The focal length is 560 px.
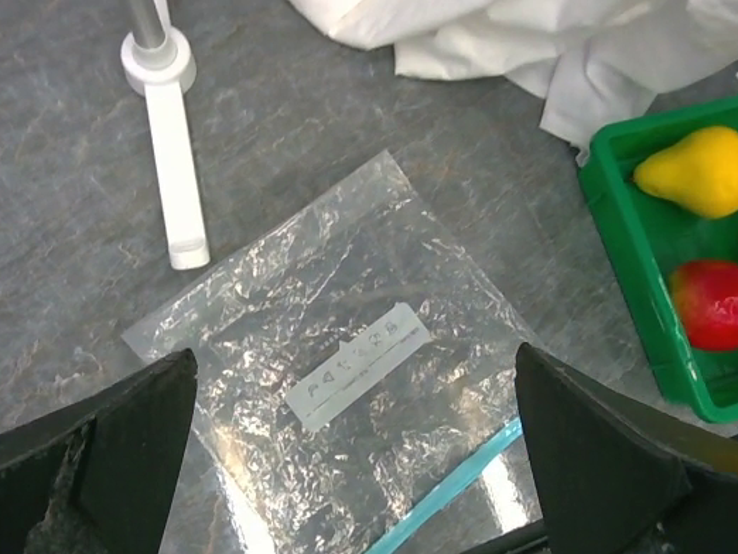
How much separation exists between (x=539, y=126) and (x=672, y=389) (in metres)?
0.255

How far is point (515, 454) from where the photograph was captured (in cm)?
44.3

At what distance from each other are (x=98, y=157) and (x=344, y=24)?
0.793 ft

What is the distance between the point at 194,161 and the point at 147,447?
0.384 metres

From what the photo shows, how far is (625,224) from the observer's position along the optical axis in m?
0.439

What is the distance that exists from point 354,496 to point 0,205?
0.365 meters

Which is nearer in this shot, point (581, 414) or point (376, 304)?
point (581, 414)

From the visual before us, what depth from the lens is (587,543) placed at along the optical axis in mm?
102

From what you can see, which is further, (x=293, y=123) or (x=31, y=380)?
(x=293, y=123)

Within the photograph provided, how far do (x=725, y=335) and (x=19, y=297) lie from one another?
548mm

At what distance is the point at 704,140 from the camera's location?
1.529 ft

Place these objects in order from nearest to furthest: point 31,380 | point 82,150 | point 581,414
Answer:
point 581,414, point 31,380, point 82,150

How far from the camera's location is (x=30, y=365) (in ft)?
1.359

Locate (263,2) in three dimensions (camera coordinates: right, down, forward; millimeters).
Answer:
(-97, -252, 512)

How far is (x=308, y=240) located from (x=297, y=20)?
0.212 metres

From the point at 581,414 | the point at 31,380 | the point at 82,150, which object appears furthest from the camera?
the point at 82,150

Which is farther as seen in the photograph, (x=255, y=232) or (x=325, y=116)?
(x=325, y=116)

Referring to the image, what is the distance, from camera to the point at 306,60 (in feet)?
1.651

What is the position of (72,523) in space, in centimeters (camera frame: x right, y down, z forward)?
(-4.6, 3.9, 8.4)

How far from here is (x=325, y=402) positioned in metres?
0.434

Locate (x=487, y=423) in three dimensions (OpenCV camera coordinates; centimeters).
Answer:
(9.5, 11.8, 44.5)

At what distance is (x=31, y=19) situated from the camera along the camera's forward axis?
1.576ft

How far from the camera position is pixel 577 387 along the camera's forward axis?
116 millimetres
